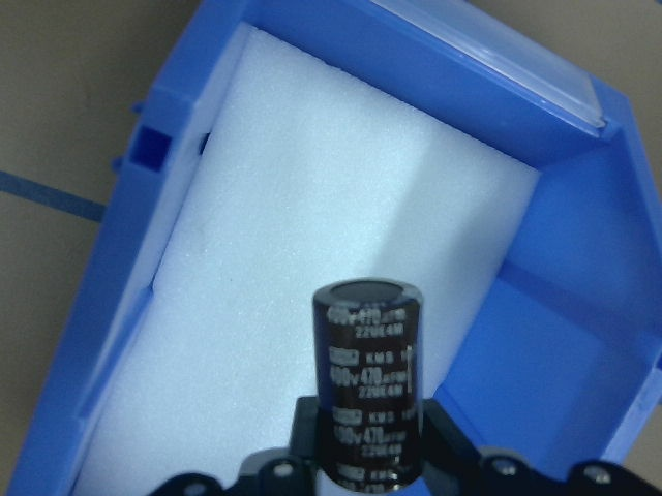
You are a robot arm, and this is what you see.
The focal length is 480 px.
(1) My hand camera: how far up or down to the capacitor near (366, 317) from my aim (cm)?
Solution: up 4.3 centimetres
(2) In the direction the gripper is pointing, how far off is the blue bin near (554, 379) (cm)?
Solution: 7.7 centimetres
(3) Does the end effector need a leftward or rightward shift to align with the blue bin?
Solution: right
(4) How far do I shift left or right to line up with the capacitor (cm)?
Solution: left 0.3 centimetres
